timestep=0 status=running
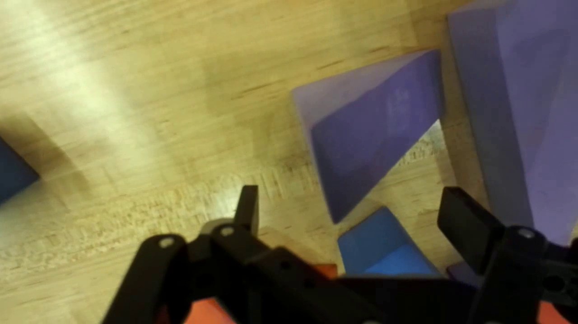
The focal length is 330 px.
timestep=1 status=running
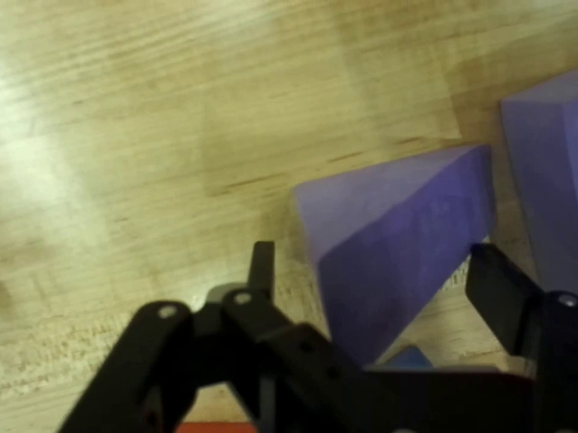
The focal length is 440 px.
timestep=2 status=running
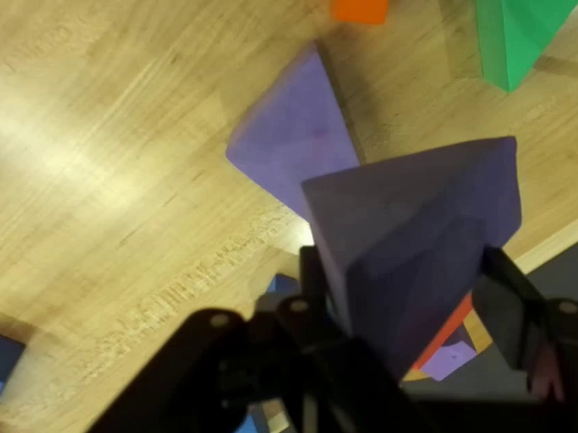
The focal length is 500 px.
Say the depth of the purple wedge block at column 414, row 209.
approximately 138 mm

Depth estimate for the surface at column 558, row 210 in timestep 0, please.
approximately 158 mm

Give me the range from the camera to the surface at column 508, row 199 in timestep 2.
approximately 168 mm

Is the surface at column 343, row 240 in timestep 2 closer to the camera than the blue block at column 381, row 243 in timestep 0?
yes

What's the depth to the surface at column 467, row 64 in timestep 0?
approximately 158 mm

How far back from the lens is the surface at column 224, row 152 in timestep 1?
approximately 166 mm

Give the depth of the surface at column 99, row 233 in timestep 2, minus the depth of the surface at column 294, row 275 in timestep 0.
250 mm

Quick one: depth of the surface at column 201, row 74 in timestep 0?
approximately 165 mm

